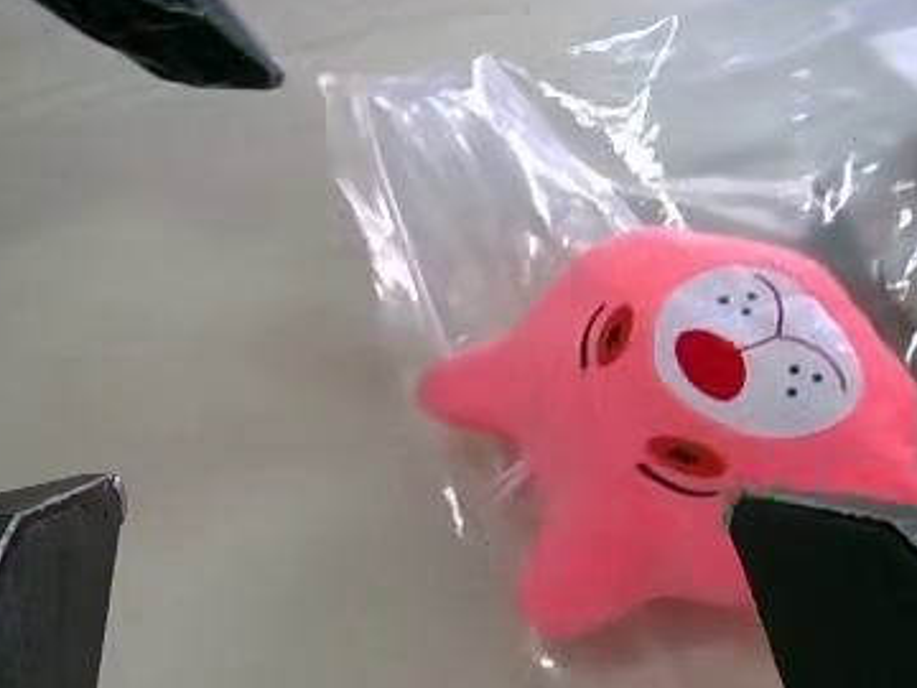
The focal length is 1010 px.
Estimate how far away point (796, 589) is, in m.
0.089
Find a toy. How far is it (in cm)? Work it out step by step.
Position in the image: (699, 424)
Opposite edges: (535, 506), (863, 315)
Size in the image = √((863 - 535)² + (506 - 315)²) = 380 px
Real size ≈ 7.4 cm
Depth = focal length · real size / size in the image = 1010 · 7.4 / 380 = 19.7 cm
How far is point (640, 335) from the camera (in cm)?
19.2
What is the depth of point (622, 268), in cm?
20.3
